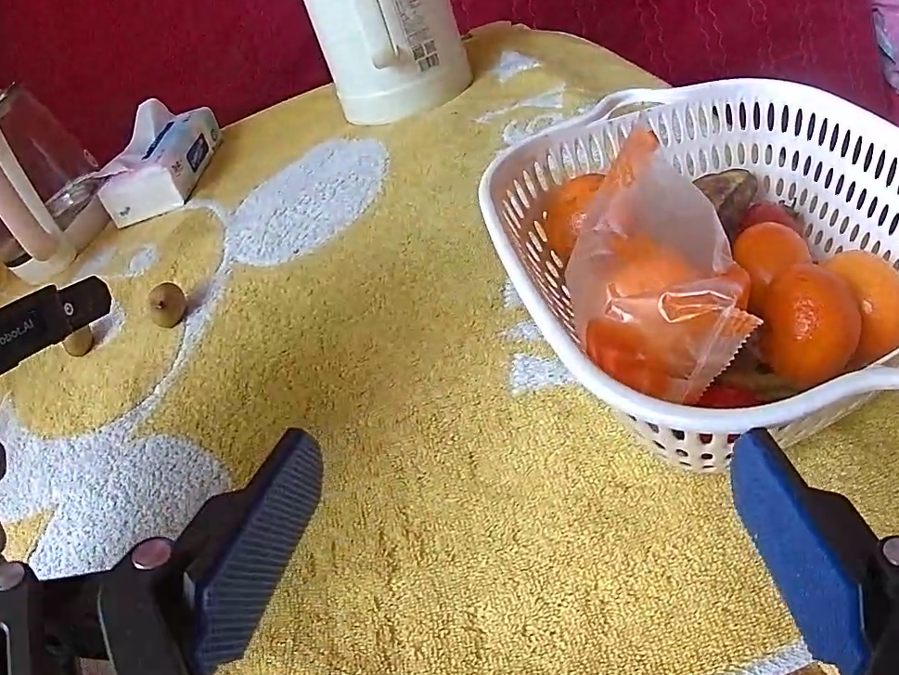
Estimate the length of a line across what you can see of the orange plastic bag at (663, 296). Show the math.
Actual span ~ 5.9 cm
Endpoints: (592, 210), (723, 369)
Span in the image = sqrt((723 - 592)**2 + (369 - 210)**2) = 206 px
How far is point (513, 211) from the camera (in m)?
0.215
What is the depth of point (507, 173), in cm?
22.0
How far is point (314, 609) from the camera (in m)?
0.167
